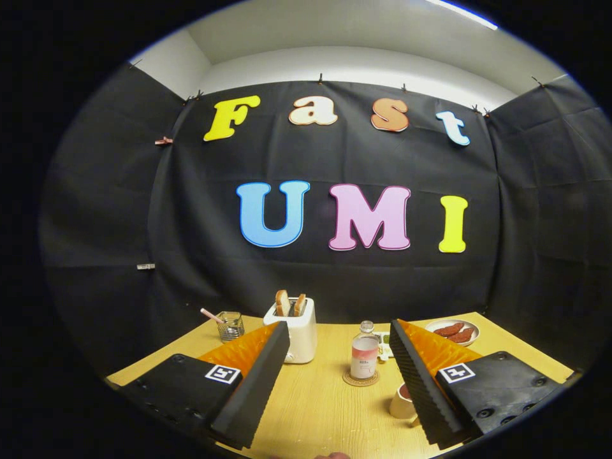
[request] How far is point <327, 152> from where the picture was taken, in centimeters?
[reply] Approx. 85.7cm.
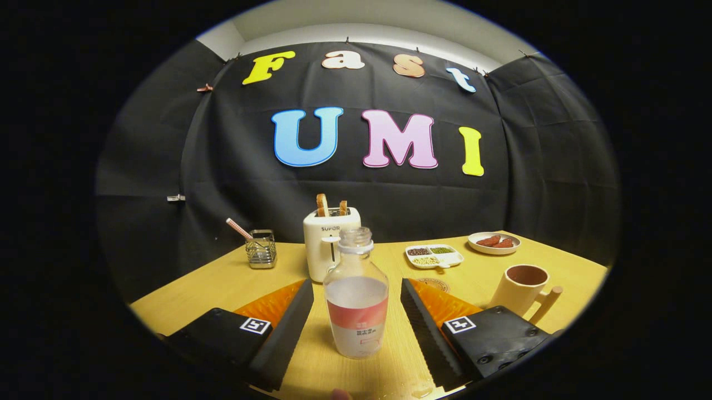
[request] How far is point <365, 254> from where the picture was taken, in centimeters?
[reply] Approx. 15.0cm.
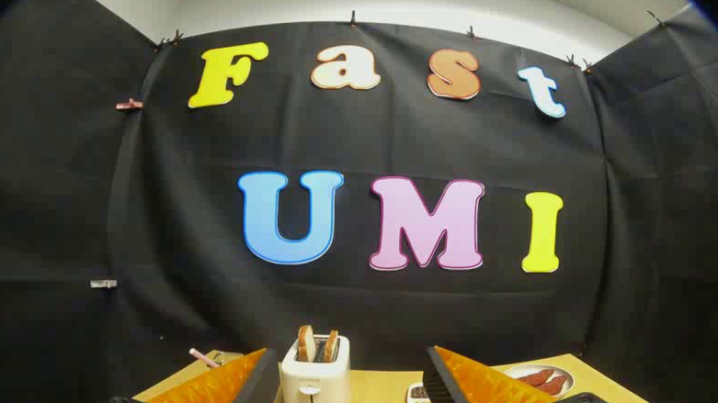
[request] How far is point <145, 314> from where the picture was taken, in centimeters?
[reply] Approx. 74.6cm.
